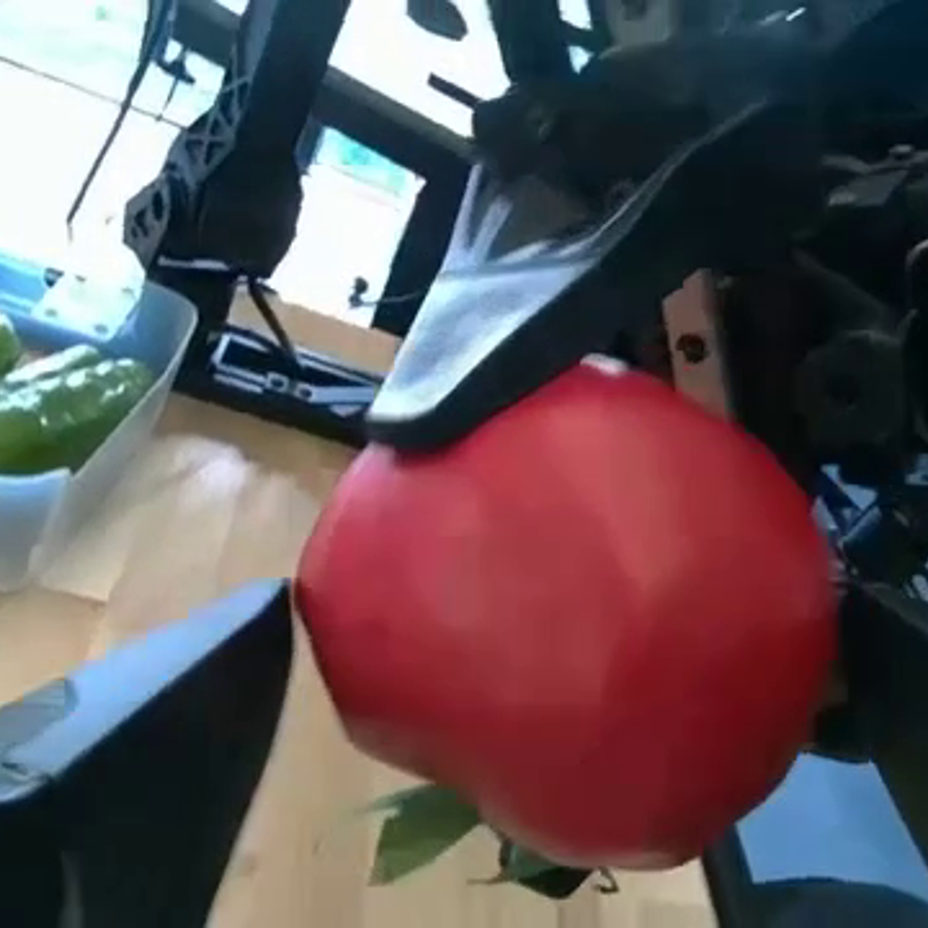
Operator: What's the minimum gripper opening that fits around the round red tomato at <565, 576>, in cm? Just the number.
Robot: 6.3
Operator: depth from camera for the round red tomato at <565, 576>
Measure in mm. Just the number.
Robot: 90
